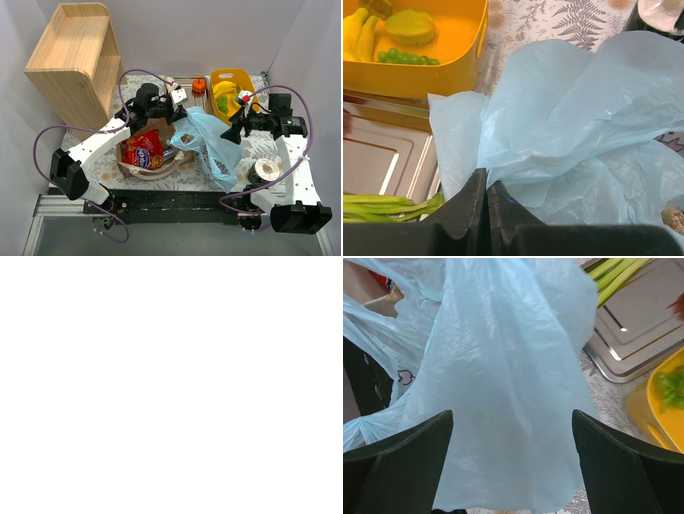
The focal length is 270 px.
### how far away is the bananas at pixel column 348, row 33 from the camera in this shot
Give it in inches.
17.8

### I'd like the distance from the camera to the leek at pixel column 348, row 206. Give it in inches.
14.3

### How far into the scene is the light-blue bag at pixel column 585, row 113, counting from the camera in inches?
6.3

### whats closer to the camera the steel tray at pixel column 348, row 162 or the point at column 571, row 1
steel tray at pixel column 348, row 162

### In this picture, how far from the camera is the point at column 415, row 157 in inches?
16.7

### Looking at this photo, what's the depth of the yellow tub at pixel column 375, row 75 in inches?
15.4

